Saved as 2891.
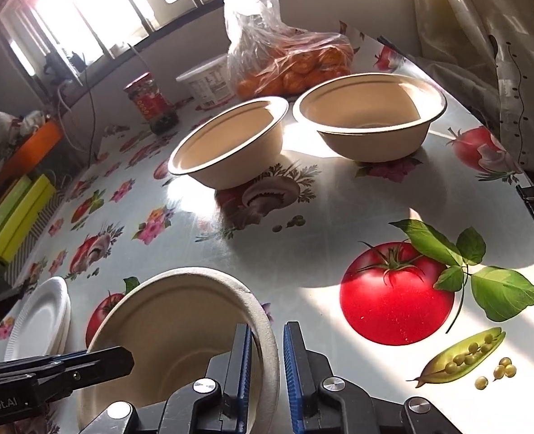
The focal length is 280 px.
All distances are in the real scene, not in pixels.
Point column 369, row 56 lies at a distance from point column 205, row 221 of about 16.1 inches.
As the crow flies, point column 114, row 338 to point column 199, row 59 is 26.1 inches.
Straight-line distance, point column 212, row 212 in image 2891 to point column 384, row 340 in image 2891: 7.6 inches.
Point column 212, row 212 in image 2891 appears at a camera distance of 10.5 inches.
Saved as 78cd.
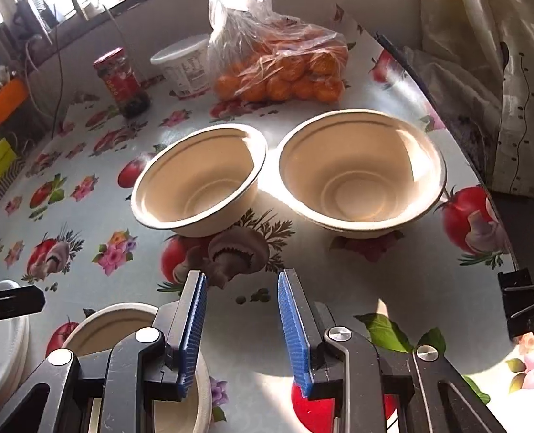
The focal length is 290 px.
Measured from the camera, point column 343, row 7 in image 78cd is 18.8 inches away.
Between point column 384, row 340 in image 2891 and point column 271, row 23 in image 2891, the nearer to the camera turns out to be point column 384, row 340 in image 2891.
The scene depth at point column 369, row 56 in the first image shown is 16.3 inches.
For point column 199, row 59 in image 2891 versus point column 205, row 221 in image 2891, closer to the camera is point column 205, row 221 in image 2891.
